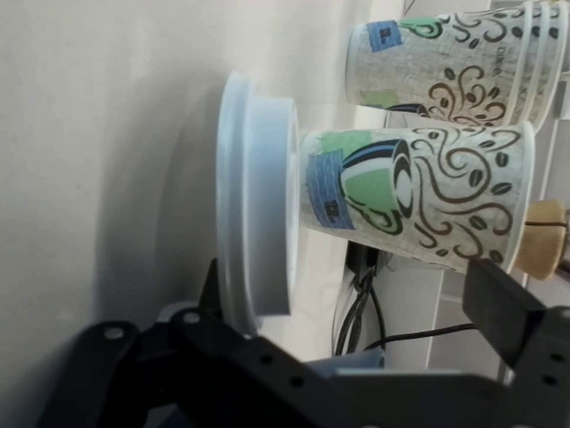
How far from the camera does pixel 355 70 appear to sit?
32.5 cm

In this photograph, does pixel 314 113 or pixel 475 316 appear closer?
pixel 475 316

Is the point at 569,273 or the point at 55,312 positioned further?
the point at 569,273

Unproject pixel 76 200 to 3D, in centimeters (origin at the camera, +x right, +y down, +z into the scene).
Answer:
(-4.8, -0.3, 9.8)

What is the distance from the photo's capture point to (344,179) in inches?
9.39

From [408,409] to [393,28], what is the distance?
0.290 metres

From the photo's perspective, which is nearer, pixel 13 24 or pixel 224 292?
pixel 13 24

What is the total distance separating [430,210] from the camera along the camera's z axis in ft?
0.719

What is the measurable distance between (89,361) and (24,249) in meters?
0.028

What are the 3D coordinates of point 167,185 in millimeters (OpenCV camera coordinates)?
(-36, -9, 131)

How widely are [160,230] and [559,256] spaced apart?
46.3 cm

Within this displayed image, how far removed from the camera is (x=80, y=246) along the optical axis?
0.101 meters

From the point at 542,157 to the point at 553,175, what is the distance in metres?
0.028

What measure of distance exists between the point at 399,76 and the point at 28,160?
27.5 cm

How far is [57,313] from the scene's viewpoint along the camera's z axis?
97mm

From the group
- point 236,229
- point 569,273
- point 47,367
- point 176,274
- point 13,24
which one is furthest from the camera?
point 569,273

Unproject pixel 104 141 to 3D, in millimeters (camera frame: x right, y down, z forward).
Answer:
(-43, -17, 103)

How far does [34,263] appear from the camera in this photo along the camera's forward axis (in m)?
0.089

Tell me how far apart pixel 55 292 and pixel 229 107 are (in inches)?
2.60

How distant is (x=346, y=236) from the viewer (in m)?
0.255

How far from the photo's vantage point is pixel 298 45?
0.223m

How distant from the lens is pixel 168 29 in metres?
0.120

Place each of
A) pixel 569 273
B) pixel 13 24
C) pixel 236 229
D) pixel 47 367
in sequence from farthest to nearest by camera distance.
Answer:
pixel 569 273 > pixel 236 229 > pixel 47 367 > pixel 13 24
